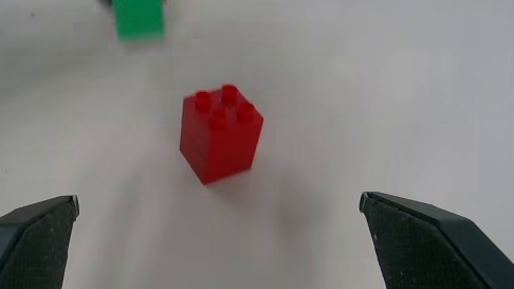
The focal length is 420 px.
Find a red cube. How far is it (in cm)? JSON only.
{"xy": [221, 122], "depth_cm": 19.1}
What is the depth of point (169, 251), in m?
0.19
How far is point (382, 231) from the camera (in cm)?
9.6
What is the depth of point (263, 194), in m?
0.22
